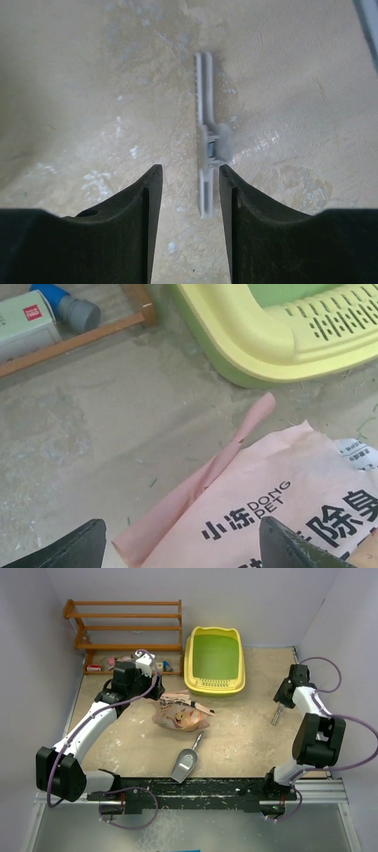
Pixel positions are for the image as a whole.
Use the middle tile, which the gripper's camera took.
- Q: how far are the fingertips from the blue-capped bottle at (65,307)?
- 28.3 centimetres
